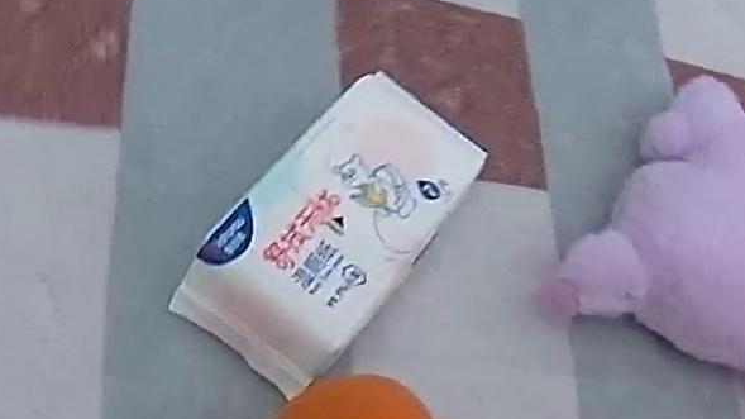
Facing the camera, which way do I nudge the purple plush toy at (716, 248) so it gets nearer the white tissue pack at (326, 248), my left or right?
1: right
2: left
1
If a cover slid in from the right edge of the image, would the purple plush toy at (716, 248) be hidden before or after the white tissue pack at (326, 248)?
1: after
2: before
2
